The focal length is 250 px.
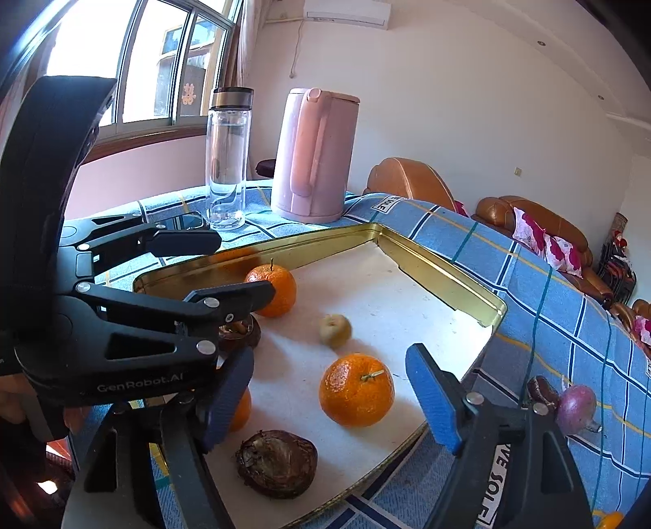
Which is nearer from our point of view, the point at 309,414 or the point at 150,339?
the point at 150,339

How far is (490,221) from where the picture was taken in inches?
78.41

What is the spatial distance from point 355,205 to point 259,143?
224.1 centimetres

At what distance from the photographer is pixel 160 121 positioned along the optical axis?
3.479 ft

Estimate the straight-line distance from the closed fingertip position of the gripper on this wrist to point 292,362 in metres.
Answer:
0.058

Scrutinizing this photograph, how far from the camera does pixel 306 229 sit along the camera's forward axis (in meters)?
0.373

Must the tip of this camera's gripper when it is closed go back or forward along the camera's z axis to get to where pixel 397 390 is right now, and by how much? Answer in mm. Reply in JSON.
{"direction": "forward", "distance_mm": 36}

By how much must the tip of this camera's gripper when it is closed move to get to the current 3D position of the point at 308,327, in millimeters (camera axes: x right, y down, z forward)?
(-18, 3, 77)

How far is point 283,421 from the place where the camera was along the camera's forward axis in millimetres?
134

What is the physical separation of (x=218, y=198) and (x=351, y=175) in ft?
7.232

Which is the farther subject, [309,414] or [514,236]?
[514,236]

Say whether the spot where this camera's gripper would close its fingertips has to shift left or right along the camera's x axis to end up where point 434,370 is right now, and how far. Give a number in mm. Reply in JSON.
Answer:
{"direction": "right", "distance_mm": 41}

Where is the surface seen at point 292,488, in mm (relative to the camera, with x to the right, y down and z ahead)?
(-17, 96, 85)

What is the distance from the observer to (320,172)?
1.192ft

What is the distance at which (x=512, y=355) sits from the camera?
0.206 meters

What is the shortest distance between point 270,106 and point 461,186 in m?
2.065

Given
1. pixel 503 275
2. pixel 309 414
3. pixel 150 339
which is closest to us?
pixel 150 339

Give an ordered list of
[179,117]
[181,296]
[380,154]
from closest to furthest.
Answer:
[181,296]
[179,117]
[380,154]

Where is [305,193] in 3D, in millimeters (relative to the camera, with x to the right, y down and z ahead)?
(-34, -128, 354)

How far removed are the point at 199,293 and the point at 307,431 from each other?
10.1 cm

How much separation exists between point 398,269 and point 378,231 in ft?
0.184

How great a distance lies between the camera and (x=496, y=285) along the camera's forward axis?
290 millimetres

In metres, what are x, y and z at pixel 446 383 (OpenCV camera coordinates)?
(0.044, 0.039, 0.081)

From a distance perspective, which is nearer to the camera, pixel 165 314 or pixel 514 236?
pixel 165 314

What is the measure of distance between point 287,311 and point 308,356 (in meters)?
0.051

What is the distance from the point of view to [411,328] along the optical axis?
22.2cm

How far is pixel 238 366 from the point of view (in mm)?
94
